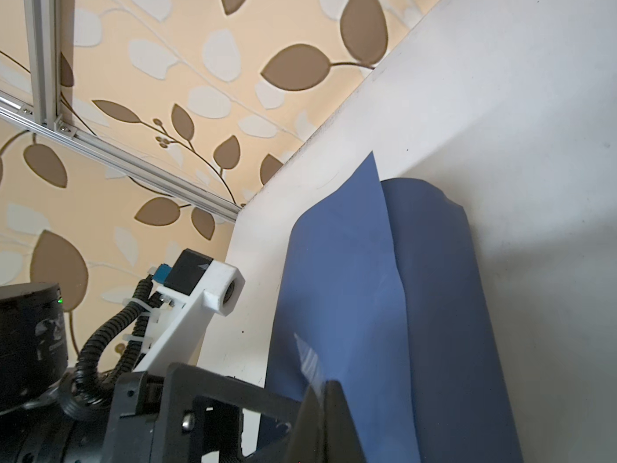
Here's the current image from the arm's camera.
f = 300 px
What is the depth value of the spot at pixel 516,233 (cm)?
around 17 cm
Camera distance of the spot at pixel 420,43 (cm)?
around 34 cm
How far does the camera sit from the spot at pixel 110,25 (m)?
around 0.46 m
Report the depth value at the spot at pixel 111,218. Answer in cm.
around 66 cm
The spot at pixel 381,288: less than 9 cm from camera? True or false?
false
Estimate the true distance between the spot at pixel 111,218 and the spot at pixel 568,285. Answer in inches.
around 30 in
